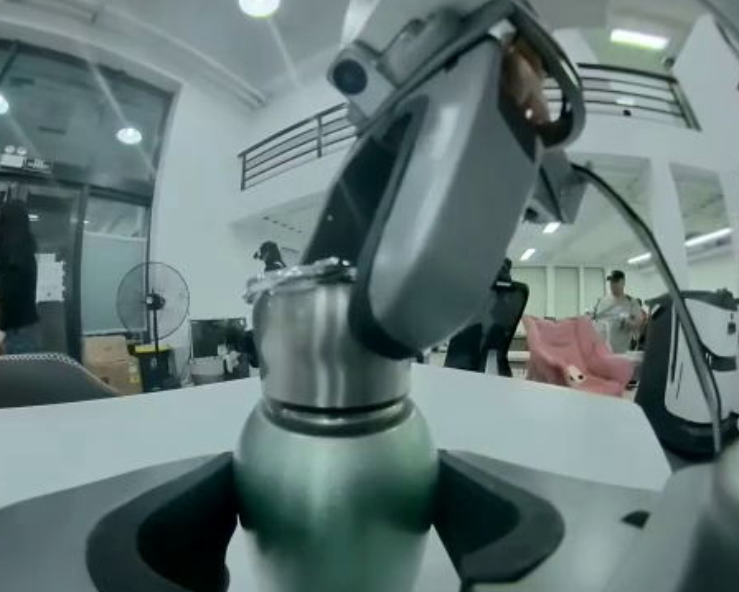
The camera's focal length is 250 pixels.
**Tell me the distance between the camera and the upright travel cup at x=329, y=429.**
Approx. 0.06 m

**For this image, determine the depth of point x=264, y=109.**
Approx. 3.53 m

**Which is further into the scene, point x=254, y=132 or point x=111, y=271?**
Point x=254, y=132

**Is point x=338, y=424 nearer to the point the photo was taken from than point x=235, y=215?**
Yes

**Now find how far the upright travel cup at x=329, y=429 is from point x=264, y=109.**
Approx. 4.99 m

